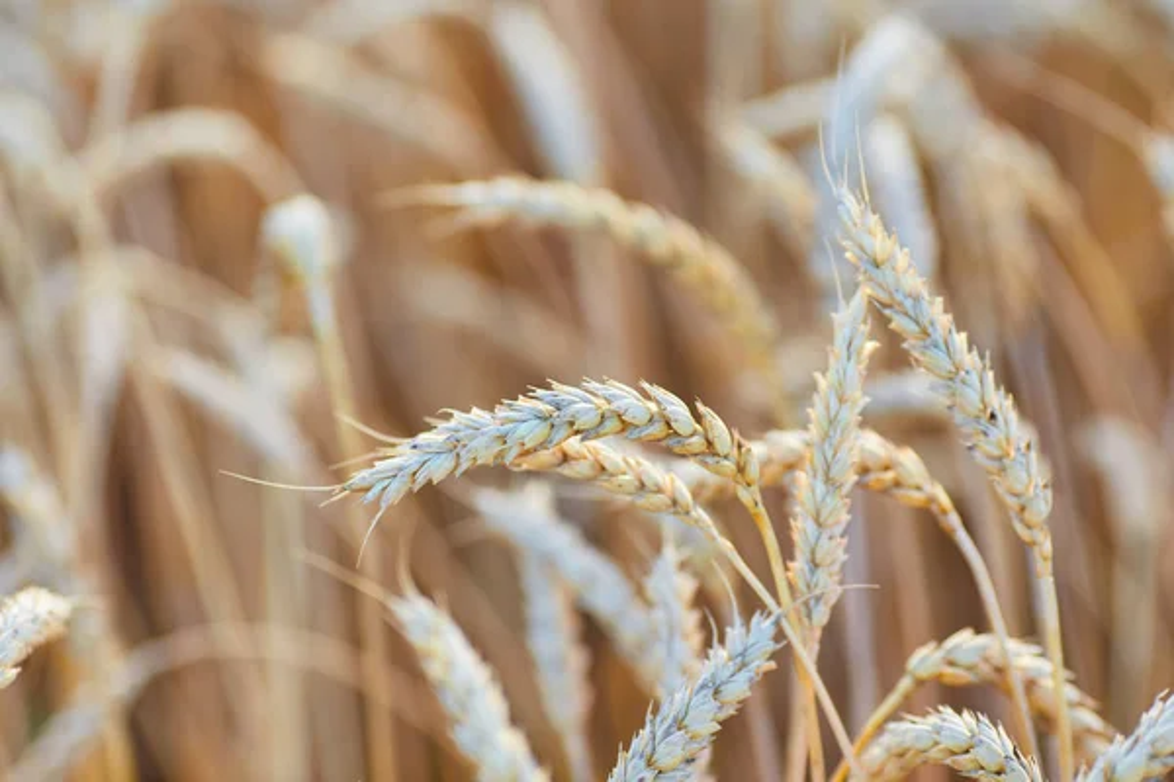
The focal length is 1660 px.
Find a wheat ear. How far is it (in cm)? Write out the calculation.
Pixel: (969, 411)
Edge pixels: (852, 194), (1069, 775)
Size in pixels = √((1069 − 852)² + (775 − 194)²) = 620 px
Physical size ≈ 13.0 cm
Depth = focal length × physical size ÷ size in pixels = 1660 × 13.0 ÷ 620 = 34.8 cm
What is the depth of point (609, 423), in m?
0.326
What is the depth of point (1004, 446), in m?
0.348
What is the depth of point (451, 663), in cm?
40.9
